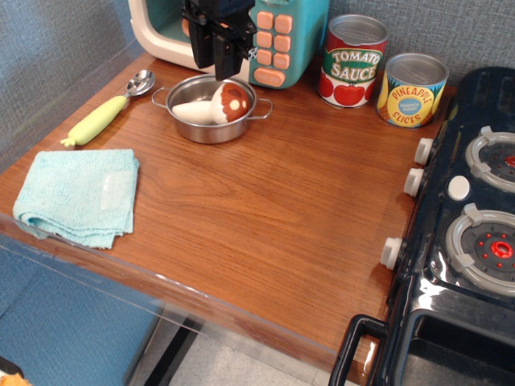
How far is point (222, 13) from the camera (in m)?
0.43
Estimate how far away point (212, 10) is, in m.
0.43
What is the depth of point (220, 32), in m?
0.45
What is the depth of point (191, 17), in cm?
46.2
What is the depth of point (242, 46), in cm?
43.6
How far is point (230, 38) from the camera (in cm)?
43.9
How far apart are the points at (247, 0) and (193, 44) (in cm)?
7.0
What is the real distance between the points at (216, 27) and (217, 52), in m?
0.03
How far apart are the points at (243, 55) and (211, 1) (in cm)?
5.4
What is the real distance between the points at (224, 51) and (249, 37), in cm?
3.0
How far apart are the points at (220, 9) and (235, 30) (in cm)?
2.2
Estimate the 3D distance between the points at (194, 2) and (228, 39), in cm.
5.1
